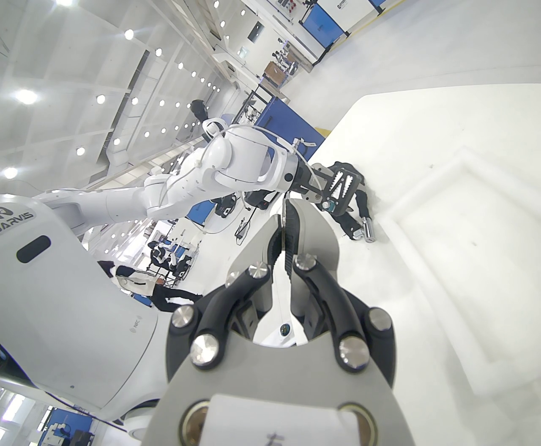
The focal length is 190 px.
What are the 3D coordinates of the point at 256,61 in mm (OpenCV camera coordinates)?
(-924, -4527, 5786)

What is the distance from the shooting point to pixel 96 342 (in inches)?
13.23

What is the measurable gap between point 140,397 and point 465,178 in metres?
0.678

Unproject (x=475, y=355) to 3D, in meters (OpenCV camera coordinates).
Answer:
(0.199, 0.155, 0.198)

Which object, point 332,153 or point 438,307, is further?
point 332,153

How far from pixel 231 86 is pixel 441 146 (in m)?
6.846

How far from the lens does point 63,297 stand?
1.006 ft

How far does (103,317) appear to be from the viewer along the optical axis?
359mm

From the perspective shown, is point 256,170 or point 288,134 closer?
point 256,170

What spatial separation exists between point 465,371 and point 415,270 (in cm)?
11.8

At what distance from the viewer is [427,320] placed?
24.8 cm

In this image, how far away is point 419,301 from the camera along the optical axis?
0.268 m

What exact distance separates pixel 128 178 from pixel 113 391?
20.348ft

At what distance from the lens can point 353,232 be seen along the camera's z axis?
16.16 inches

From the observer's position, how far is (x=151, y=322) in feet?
1.403

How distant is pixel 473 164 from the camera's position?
297mm

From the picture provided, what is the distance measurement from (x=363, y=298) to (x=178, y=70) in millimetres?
7173

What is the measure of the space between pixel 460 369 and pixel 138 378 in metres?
0.506

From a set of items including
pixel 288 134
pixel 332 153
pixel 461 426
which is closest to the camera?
pixel 461 426

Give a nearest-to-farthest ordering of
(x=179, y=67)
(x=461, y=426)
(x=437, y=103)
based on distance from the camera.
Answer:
(x=461, y=426)
(x=437, y=103)
(x=179, y=67)

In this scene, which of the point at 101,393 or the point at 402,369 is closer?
the point at 402,369

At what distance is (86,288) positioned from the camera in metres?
0.352

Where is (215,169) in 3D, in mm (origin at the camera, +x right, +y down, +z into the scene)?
(-124, -67, 330)
